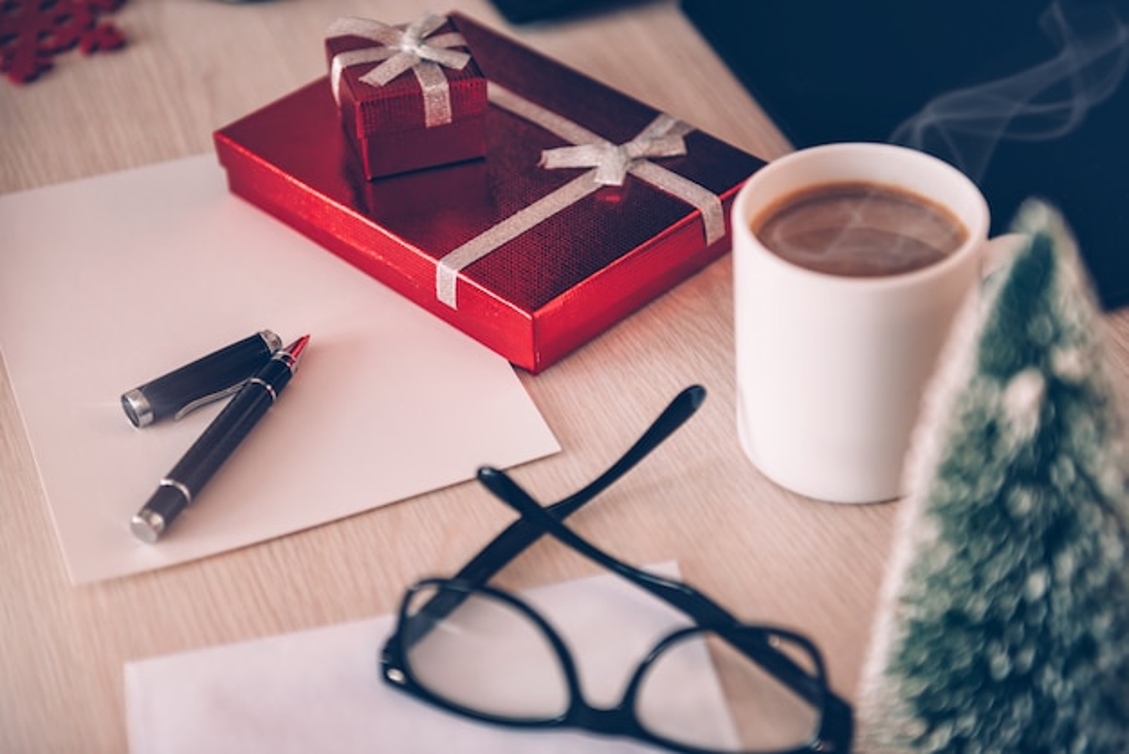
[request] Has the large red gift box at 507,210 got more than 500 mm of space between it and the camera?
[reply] yes
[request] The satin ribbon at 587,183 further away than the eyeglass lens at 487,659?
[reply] yes
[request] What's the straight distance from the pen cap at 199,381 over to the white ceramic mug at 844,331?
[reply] ~224 mm
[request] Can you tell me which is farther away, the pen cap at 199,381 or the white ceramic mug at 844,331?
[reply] the pen cap
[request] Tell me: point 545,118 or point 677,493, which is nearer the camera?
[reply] point 677,493
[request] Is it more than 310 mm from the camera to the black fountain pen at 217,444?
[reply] yes
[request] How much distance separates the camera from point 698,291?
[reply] ~728 mm
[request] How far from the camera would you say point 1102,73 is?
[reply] ~754 mm
